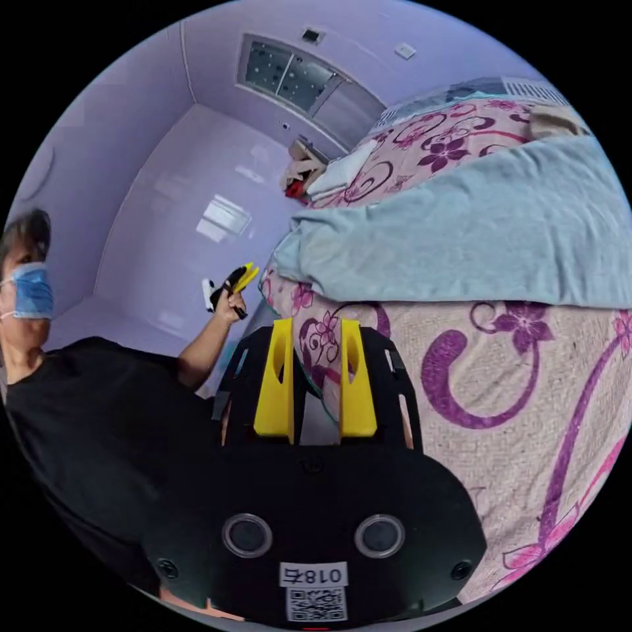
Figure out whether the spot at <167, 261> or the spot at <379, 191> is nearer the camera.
The spot at <379, 191>, it seems.
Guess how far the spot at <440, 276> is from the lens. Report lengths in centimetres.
20.3 cm from the camera.
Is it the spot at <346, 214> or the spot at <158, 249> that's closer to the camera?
Looks like the spot at <346, 214>.
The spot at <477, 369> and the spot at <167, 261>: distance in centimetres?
It comes to 297.5 cm.
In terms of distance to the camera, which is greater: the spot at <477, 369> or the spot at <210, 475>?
The spot at <477, 369> lies farther out.
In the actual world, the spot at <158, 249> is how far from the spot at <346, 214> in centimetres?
273.4 cm or so.
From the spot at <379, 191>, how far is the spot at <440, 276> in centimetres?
roughly 33.6 cm
